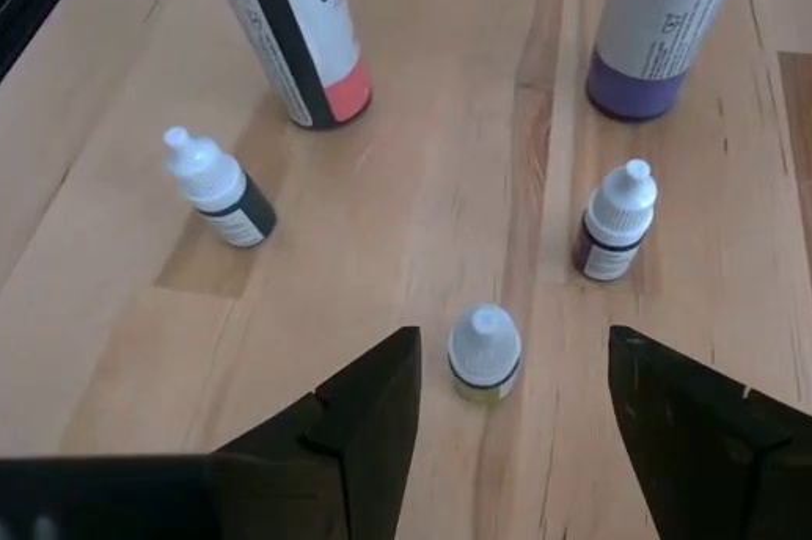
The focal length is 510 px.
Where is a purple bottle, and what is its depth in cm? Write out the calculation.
Position in the image: (660, 11)
Edges: (598, 29), (696, 52)
Size in the image = √((696 - 598)² + (52 - 29)²) = 101 px
Physical size ≈ 3.2 cm
Distance from the camera = focal length × physical size / size in the image = 510 × 3.2 / 101 = 16.2 cm
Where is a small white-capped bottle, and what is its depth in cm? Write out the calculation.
Position in the image: (618, 215)
Edges: (587, 204), (645, 233)
Size in the image = √((645 - 587)² + (233 - 204)²) = 65 px
Physical size ≈ 1.7 cm
Distance from the camera = focal length × physical size / size in the image = 510 × 1.7 / 65 = 13.3 cm
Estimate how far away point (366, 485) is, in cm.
6.8
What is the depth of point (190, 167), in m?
0.139
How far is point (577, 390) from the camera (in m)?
0.150
